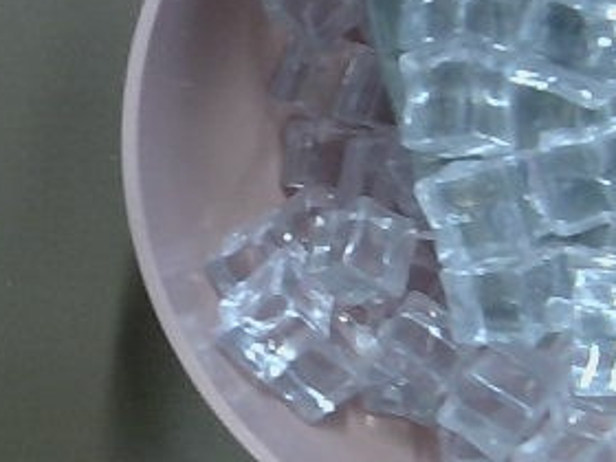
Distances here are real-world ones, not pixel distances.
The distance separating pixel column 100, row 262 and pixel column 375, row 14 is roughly 13 cm.
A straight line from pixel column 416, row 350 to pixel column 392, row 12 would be 9 cm long.
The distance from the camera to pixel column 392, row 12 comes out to 25 cm.
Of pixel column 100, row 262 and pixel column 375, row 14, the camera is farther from pixel column 100, row 262.
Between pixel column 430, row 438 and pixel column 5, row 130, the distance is 16 cm.
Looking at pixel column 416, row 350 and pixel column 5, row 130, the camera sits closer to pixel column 416, row 350.
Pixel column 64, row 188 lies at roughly 32 cm from the camera.
